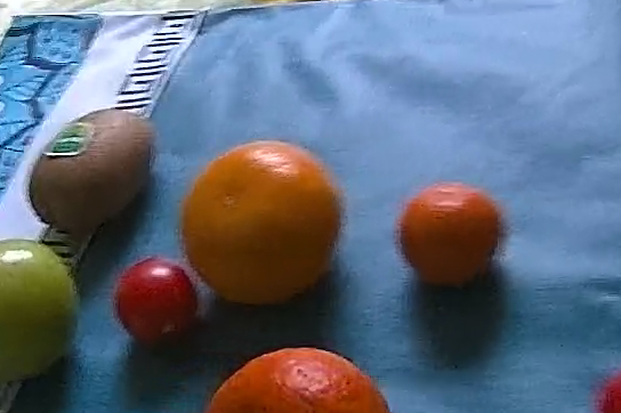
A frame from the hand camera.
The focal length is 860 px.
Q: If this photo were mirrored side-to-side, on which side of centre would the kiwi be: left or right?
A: Right.
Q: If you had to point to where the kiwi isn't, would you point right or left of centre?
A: Right.
